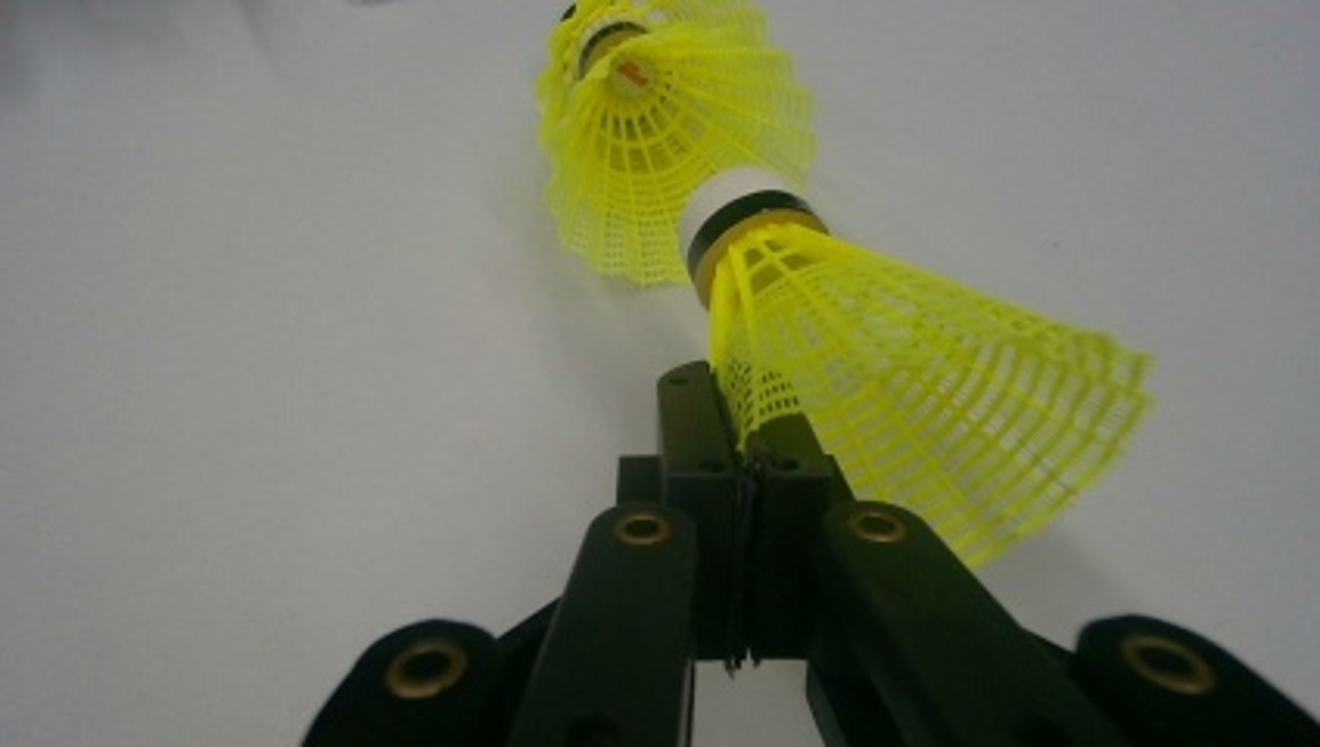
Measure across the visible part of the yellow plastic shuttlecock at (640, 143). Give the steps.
True span: about 7.2 cm
Endpoints: (543, 143), (814, 143)
Span in pixels = 814 - 543 = 271 px
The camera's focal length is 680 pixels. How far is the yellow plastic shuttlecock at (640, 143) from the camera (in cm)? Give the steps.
Distance = focal length * true span / span in pixels = 680 * 7.2 / 271 = 18.1 cm
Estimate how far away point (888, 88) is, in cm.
22.7
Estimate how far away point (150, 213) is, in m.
0.20
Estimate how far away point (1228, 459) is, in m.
0.15
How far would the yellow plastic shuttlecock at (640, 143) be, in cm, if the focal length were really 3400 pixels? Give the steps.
Distance = focal length * true span / span in pixels = 3400 * 7.2 / 271 = 90.3 cm
